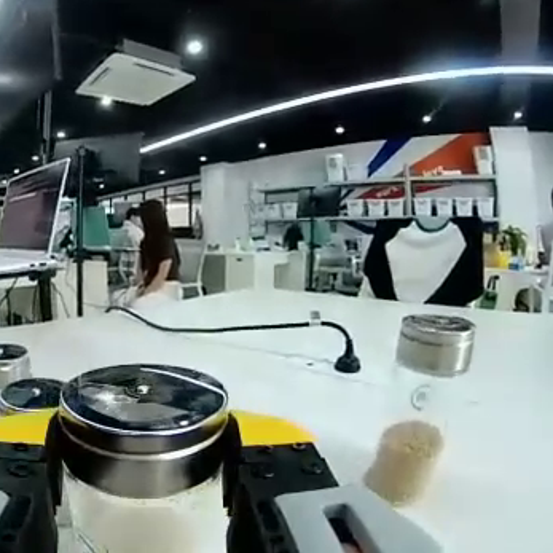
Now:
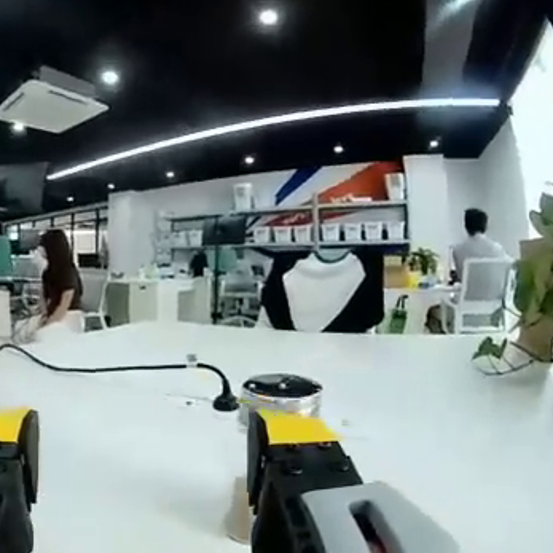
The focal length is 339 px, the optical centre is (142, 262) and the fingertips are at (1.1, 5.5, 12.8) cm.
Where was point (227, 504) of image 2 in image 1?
[365, 463]
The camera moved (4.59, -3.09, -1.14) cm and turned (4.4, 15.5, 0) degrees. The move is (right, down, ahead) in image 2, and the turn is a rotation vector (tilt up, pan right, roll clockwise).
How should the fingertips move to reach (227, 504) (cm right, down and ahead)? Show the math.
Same point in image 1: (365, 463)
Lens distortion: too large to triangulate
Depth by eye: about 22.3 cm
Right of the camera: about 7.0 cm
Down from the camera: about 20.1 cm
From the fingertips = (right, down, depth) - fingertips = (7.0, 20.1, 22.3) - (1.1, 5.5, 12.8) = (5.9, 14.6, 9.5) cm
Would closing now pinch that exact spot? no
